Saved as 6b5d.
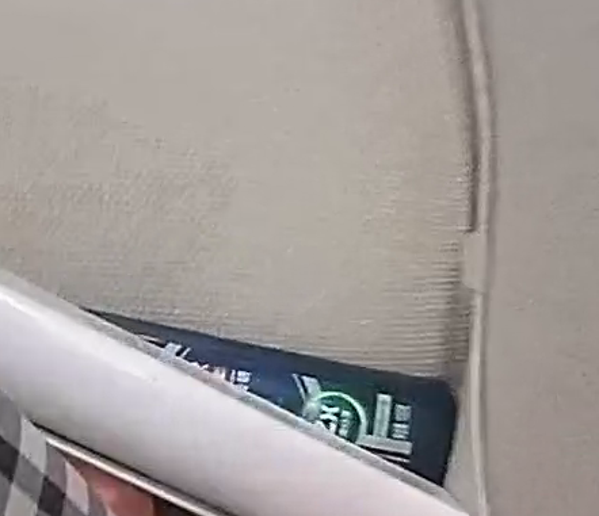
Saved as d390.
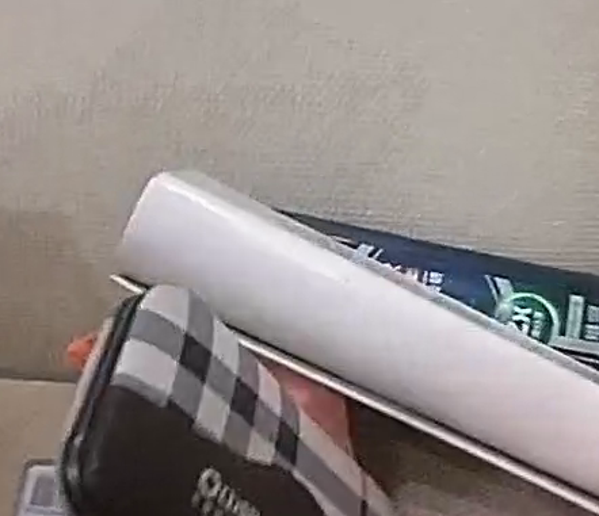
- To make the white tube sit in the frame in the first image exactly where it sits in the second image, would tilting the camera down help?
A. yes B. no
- A
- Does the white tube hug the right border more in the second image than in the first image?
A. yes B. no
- A
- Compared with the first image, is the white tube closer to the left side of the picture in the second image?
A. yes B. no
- B
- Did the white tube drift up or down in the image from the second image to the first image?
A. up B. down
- B
